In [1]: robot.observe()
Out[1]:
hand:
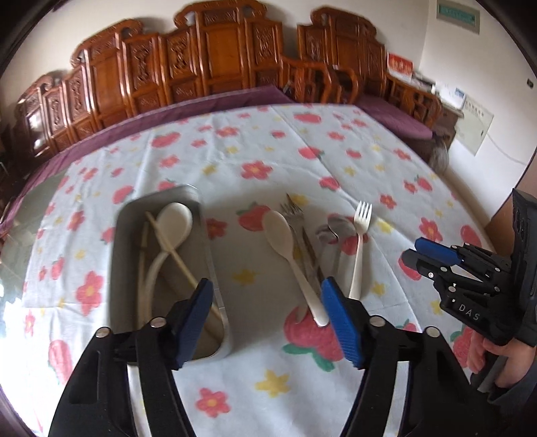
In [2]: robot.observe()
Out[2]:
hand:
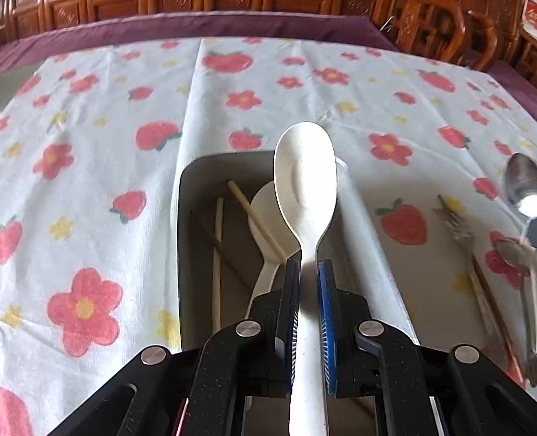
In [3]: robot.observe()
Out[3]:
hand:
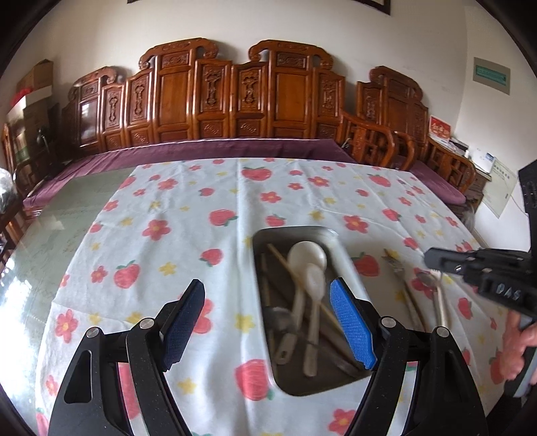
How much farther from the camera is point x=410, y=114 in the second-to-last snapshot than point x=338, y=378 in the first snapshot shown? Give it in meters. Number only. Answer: 0.216
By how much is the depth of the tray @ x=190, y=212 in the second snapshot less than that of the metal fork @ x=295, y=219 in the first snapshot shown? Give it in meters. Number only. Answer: 0.069
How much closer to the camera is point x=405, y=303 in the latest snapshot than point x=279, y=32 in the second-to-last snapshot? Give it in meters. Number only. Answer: 0.544
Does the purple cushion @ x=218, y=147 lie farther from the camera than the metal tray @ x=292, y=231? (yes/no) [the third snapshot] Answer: Yes.
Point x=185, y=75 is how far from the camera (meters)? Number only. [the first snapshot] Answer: 0.847
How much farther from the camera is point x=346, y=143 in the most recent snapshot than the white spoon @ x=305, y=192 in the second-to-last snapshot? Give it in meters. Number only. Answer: 0.932
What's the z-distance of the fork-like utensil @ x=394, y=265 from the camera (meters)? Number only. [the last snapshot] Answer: 0.312
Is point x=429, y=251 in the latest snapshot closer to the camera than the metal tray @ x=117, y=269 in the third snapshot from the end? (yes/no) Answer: Yes.
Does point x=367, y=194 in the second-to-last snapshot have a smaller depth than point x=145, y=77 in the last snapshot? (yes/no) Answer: Yes.
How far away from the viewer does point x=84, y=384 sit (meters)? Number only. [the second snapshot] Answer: 0.161
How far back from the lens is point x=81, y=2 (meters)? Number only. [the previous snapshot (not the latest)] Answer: 0.822
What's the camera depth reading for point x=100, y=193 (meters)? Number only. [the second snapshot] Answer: 0.260
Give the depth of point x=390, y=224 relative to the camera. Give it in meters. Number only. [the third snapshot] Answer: 0.403
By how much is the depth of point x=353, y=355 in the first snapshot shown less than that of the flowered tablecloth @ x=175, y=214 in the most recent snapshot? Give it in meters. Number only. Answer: 0.309
